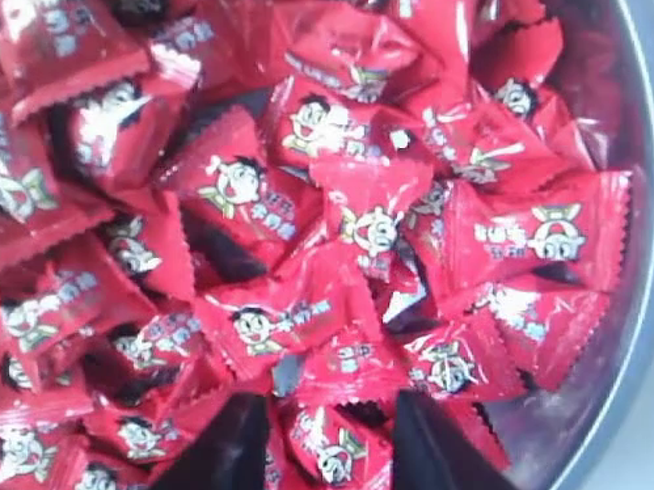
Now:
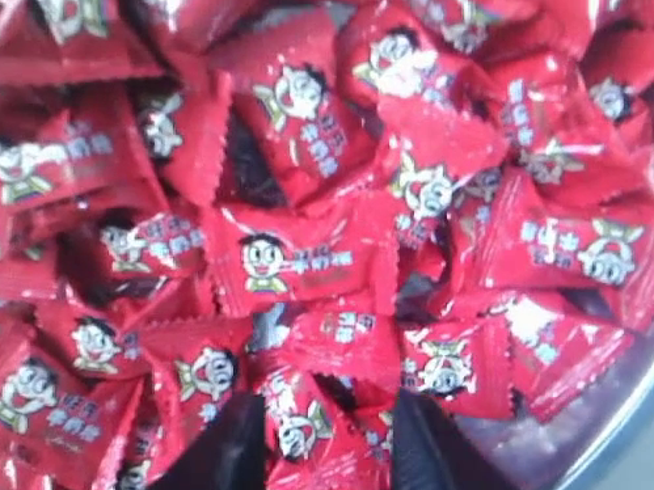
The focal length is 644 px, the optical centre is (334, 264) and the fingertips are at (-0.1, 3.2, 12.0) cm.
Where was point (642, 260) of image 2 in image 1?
[589, 231]
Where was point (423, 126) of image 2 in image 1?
[351, 180]
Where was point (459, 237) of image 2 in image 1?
[423, 252]
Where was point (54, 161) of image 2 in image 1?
[52, 309]
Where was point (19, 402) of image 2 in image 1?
out of view
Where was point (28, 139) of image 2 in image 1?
[27, 296]
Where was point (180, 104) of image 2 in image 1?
[140, 227]
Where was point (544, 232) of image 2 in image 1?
[493, 231]
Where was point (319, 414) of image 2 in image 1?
[349, 439]
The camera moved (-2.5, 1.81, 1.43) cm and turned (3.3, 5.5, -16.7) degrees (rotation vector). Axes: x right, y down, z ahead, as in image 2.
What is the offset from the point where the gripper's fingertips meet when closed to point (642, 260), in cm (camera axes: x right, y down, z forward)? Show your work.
In image 1: (589, 231)
Lens distortion: small
Without the rotation = (589, 231) rotated by (-3.3, -5.5, 16.7) degrees = (515, 332)
Disparity in x = 515 - 642 = -127 px
Pixels from centre = 515 - 334 = 181 px
Depth = (focal length * move right - pixels from centre * move ahead) / disparity = (644 * (-2.5) - 181 * 1.43) / (-127) = (-1610 - 258.83) / (-127) = -1868.83 / (-127) = 14.7 cm
Right of the camera = (x - centre x) * depth / focal length = (642 - 334) * 14.7 / 644 = 7.0 cm
Down from the camera = (y - centre y) * depth / focal length = (260 - 264) * 14.7 / 644 = -0.1 cm
Offset = (right, down, depth) - fingertips = (7.0, -0.1, 14.7) - (-0.1, 3.2, 12.0) = (7.1, -3.3, 2.7) cm
Is that point where the fingertips would close? no
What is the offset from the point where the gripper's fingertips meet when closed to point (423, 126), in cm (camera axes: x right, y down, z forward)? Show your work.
In image 1: (351, 180)
Lens distortion: small
Without the rotation = (351, 180) rotated by (-3.3, -5.5, 16.7) degrees = (308, 216)
Disparity in x = 308 - 423 = -115 px
Pixels from centre = 308 - 334 = -26 px
Depth = (focal length * move right - pixels from centre * move ahead) / disparity = (644 * (-2.5) - (-26) * 1.43) / (-115) = (-1610 - (-37.18)) / (-115) = -1572.82 / (-115) = 13.7 cm
Right of the camera = (x - centre x) * depth / focal length = (423 - 334) * 13.7 / 644 = 1.9 cm
Down from the camera = (y - centre y) * depth / focal length = (126 - 264) * 13.7 / 644 = -2.9 cm
Offset = (right, down, depth) - fingertips = (1.9, -2.9, 13.7) - (-0.1, 3.2, 12.0) = (2.0, -6.1, 1.7) cm
Is that point where the fingertips would close? no
